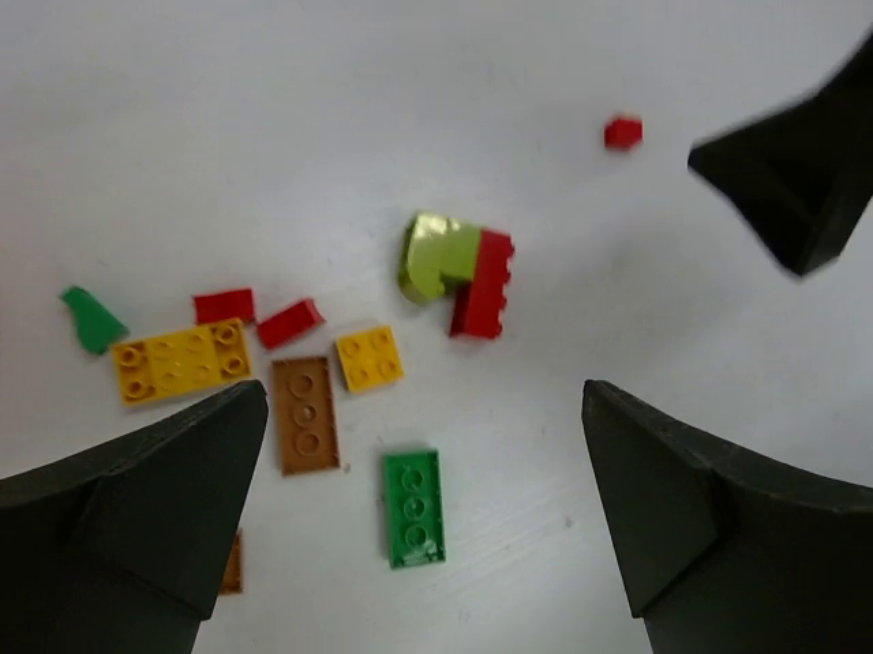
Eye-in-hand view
how wide the green brick near <413, 497> is? A rough figure will do. Don't use digits.
three centimetres
Please work out how wide the yellow brick near <368, 353> is. A rough figure will do. Don't use digits.
three centimetres
What is the real-world size of the green brick near <413, 497> at its longest? A rough figure will do. Don't use digits.
six centimetres
Could you estimate how far the yellow brick near <368, 353> is from the camera? A rough figure will do. Don't use digits.
thirty centimetres
